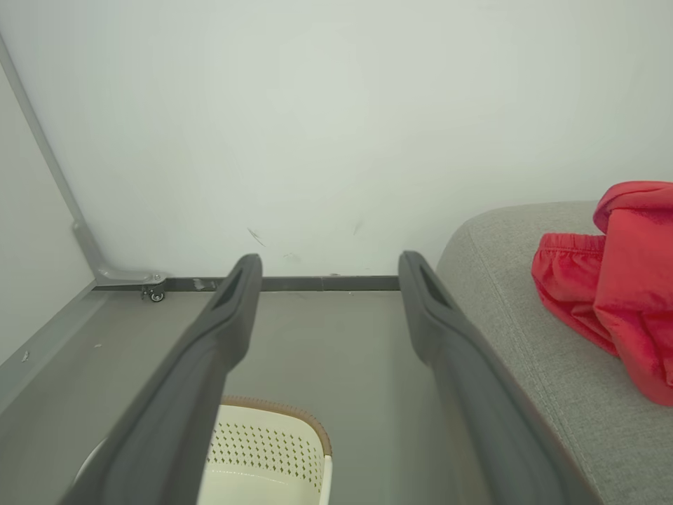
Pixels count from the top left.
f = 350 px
Of the spot at pixel x=41, y=203 and the spot at pixel x=312, y=71, which one is farther from the camera?
the spot at pixel x=41, y=203
the spot at pixel x=667, y=334 further from lens than the spot at pixel x=124, y=362
no
Which is closest to the camera between the spot at pixel x=28, y=109 and the spot at pixel x=596, y=475?
the spot at pixel x=596, y=475
What's the depth to the spot at pixel x=503, y=219?
19.7 in
How far is the spot at pixel x=312, y=71 from the spot at pixel x=124, y=362?
31.2 in
